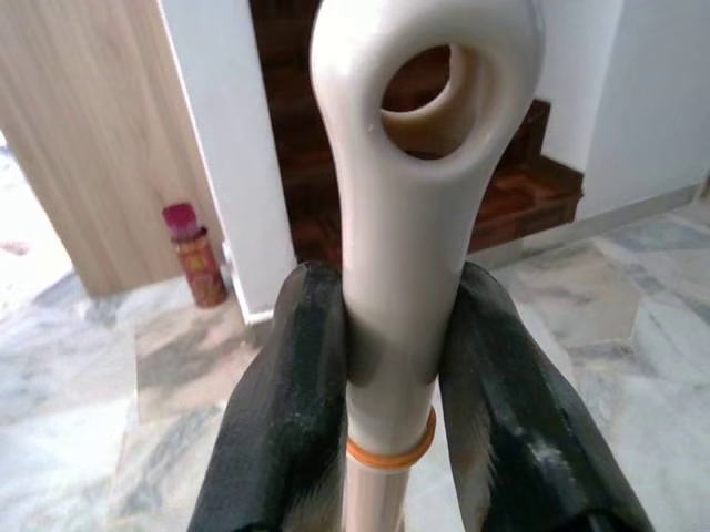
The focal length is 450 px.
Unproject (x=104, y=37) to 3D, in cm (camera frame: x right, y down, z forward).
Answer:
(-58.7, -52.6, 104.8)

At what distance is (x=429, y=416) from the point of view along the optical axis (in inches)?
4.33

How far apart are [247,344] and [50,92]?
0.765 m

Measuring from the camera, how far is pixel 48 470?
91.9 centimetres

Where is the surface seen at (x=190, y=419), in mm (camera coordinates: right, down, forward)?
(-368, 342, 990)

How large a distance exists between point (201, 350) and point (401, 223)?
3.919 feet

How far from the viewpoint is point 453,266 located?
0.075 m

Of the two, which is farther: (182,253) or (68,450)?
(182,253)

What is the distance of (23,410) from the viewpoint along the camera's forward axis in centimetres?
104.7

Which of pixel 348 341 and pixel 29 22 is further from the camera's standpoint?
pixel 29 22

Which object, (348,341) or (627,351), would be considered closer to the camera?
(348,341)

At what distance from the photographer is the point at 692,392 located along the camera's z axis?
3.088 ft

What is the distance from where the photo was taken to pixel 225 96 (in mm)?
842

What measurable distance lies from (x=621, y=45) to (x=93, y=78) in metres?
1.290

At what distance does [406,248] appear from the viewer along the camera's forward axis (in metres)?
0.068

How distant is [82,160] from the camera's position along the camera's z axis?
117.8 centimetres

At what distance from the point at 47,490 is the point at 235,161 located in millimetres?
747

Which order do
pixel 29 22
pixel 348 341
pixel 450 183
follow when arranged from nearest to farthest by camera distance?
pixel 450 183
pixel 348 341
pixel 29 22

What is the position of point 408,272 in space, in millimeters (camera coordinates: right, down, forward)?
(8, 1, 71)

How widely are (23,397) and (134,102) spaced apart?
2.523 ft

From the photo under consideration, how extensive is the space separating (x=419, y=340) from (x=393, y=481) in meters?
0.058

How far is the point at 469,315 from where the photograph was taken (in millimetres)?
79

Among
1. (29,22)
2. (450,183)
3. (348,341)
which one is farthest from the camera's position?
(29,22)
